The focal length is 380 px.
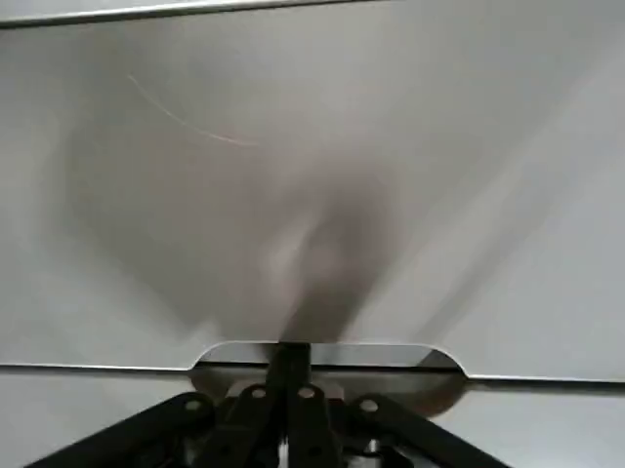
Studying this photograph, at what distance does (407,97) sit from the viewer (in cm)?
13.6

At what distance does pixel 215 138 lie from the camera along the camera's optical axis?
0.479 feet

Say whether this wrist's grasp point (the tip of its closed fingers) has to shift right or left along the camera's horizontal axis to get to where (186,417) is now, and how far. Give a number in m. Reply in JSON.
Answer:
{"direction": "left", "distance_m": 0.025}

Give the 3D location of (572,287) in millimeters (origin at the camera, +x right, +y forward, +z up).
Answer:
(91, 132, -17)

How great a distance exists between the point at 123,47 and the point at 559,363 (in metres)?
0.204

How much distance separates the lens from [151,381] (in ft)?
0.514

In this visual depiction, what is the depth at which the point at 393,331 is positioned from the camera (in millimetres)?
141

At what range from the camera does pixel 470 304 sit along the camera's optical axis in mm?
137

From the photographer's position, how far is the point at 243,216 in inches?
5.73

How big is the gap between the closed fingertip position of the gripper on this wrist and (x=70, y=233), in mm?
107

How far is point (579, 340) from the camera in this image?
0.436 feet

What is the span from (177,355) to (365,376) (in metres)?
0.077

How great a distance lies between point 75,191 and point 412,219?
13.6 centimetres

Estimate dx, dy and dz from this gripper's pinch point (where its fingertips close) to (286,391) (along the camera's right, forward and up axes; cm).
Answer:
(0.0, -4.1, 0.4)

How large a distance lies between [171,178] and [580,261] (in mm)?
154

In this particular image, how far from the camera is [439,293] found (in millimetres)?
138

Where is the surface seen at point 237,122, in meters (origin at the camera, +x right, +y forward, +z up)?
(-0.029, 0.144, 0.045)

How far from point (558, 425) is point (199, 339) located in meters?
0.138

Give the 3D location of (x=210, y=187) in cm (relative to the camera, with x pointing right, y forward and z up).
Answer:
(-4.0, 14.7, 2.0)

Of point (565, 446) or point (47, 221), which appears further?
point (47, 221)

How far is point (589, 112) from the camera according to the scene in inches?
5.07

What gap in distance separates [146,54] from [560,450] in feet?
0.713

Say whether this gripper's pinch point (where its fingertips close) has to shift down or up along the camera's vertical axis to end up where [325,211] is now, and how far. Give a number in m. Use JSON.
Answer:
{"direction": "up", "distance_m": 0.061}

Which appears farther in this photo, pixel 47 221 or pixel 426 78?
pixel 47 221
